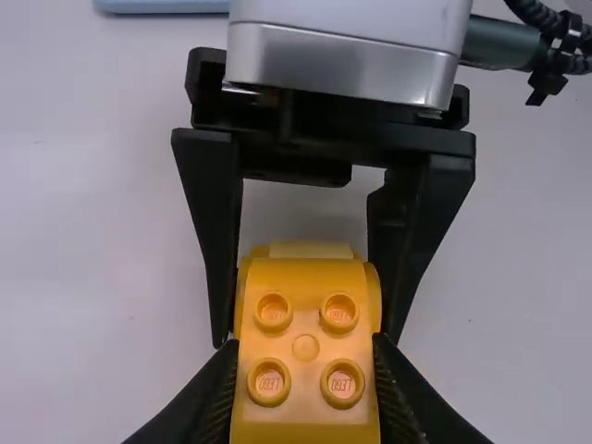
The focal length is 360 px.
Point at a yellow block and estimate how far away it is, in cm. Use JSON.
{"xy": [306, 407], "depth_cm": 7.8}
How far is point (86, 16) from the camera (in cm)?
36.1
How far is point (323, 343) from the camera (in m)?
0.086
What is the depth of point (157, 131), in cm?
25.5
